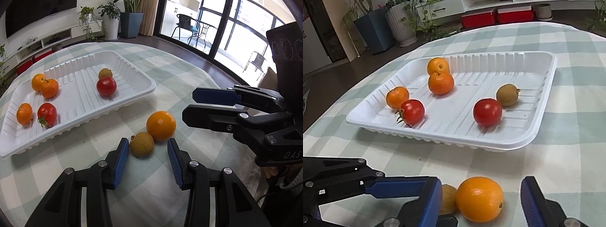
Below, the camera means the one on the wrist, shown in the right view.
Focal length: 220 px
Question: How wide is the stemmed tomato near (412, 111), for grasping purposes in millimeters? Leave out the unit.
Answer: 33

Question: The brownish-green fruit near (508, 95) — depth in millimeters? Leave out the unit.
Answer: 252

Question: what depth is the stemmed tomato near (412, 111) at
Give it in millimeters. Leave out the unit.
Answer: 269

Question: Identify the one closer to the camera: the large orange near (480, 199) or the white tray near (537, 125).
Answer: large orange

